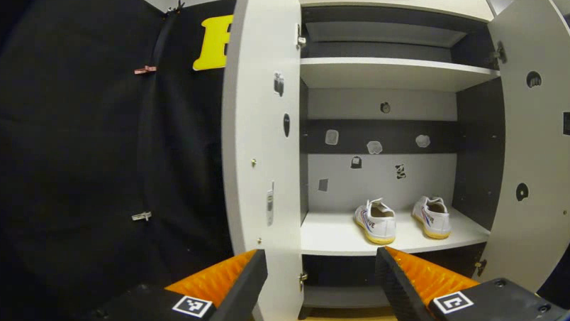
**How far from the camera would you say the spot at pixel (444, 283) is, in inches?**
3 in

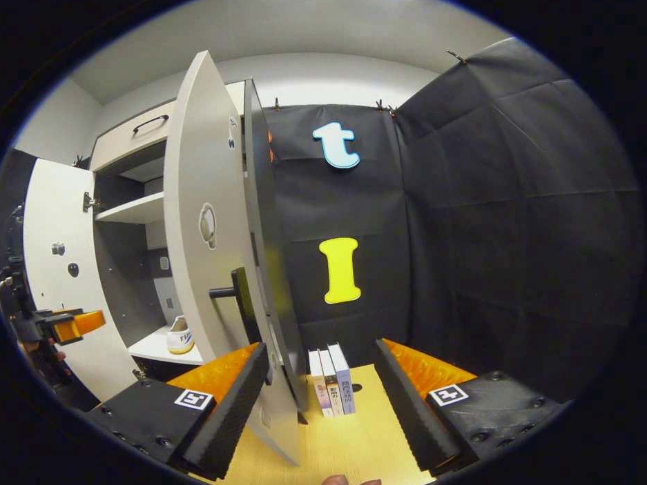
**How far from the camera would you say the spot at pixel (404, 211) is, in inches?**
40 in

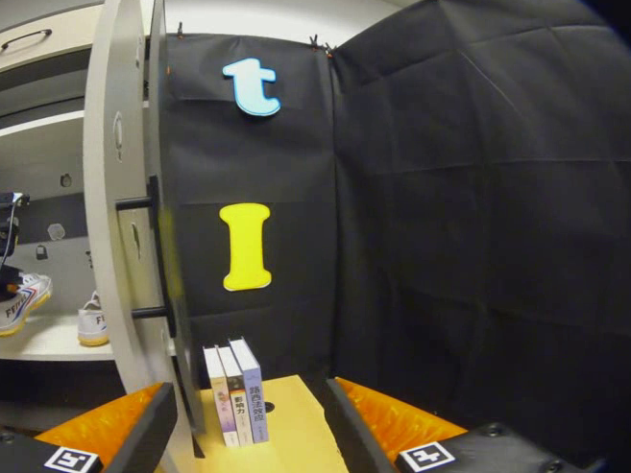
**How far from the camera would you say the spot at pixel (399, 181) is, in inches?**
35 in

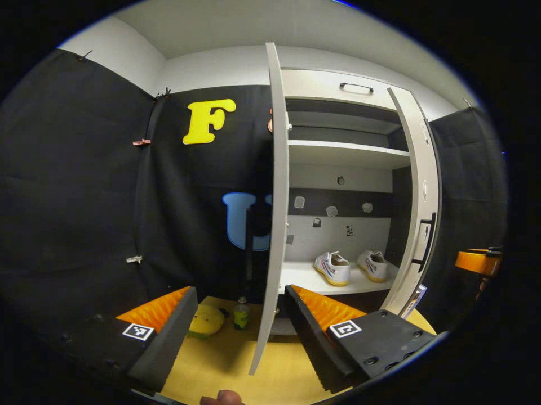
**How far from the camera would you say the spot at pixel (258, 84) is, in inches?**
34 in

